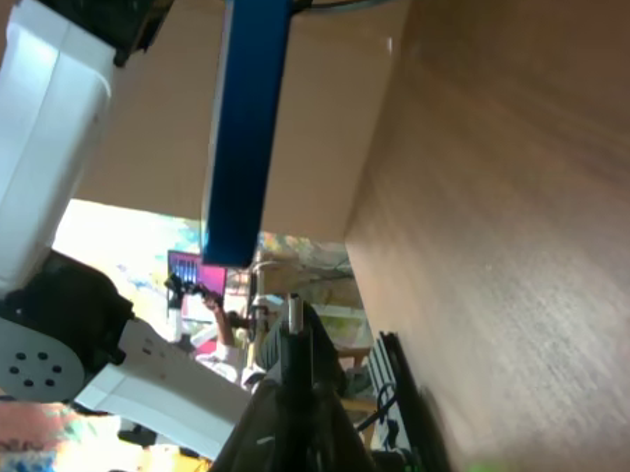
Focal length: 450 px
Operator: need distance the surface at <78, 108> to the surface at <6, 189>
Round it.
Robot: The surface at <6, 189> lies at a distance from the surface at <78, 108> of about 0.07 m.
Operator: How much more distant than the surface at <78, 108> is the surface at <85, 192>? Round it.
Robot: The depth offset of the surface at <85, 192> relative to the surface at <78, 108> is 0.60 m.
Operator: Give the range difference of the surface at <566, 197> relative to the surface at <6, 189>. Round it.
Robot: The surface at <566, 197> sits deeper in the scene than the surface at <6, 189>, by 0.08 m.
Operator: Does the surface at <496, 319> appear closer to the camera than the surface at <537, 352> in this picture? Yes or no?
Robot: No
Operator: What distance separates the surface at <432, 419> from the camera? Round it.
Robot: In this image, the depth of the surface at <432, 419> is roughly 0.49 m.
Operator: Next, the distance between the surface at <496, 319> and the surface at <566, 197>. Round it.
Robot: Measured point to point, the surface at <496, 319> and the surface at <566, 197> are 0.12 m apart.
